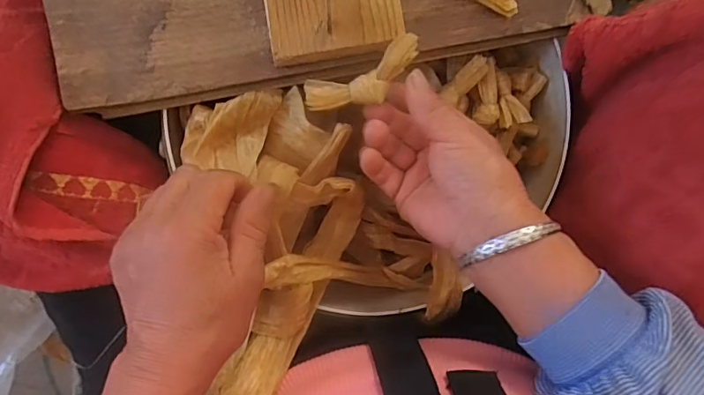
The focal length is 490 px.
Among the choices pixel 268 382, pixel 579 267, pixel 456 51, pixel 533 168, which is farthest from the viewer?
pixel 533 168

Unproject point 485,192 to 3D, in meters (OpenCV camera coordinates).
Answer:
(0.078, -0.003, 0.287)

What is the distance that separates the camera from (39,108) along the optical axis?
0.31 m

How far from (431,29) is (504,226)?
157 mm

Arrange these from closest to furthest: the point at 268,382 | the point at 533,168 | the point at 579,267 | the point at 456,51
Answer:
the point at 579,267, the point at 268,382, the point at 456,51, the point at 533,168

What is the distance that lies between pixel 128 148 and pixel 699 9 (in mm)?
380

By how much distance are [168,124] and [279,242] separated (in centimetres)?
11.8

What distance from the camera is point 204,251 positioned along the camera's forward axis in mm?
256

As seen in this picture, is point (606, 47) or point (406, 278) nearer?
point (606, 47)

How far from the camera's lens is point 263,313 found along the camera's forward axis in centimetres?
35.1

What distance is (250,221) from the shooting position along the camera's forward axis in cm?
27.8

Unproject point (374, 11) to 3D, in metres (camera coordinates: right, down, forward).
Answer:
(0.015, -0.125, 0.330)

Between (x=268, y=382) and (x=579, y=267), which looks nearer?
(x=579, y=267)

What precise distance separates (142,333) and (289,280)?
0.335 feet

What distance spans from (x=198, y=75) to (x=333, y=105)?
9.6cm

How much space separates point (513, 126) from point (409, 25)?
0.374 feet

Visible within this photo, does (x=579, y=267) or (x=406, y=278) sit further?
(x=406, y=278)

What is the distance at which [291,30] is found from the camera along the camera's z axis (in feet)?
1.07

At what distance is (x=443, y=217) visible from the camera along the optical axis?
0.31 metres

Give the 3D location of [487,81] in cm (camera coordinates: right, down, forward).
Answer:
(10.6, -9.1, 38.8)

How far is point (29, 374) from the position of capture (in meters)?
0.65

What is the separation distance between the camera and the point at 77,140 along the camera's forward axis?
13.14 inches

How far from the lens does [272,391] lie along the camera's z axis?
12.87 inches
